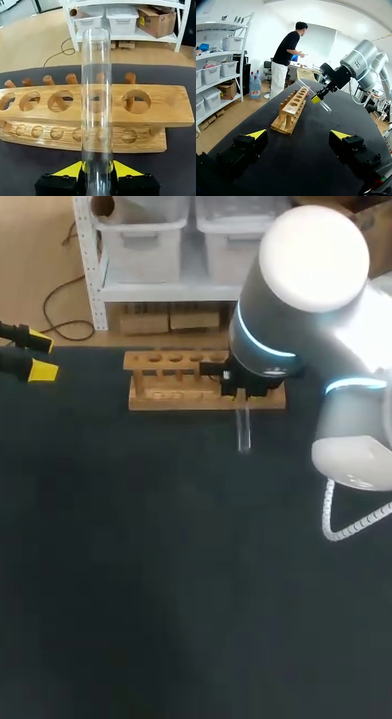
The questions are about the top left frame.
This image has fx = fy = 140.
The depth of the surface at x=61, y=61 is 150.2 cm.
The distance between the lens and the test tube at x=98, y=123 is 8.9 cm.
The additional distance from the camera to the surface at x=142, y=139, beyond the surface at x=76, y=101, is 4.4 cm.
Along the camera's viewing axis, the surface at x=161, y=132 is 15.3 cm out.
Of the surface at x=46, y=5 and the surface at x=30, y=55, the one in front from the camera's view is the surface at x=30, y=55.
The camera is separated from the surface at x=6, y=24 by 289.4 cm.
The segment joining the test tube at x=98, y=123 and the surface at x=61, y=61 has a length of 152.6 cm.
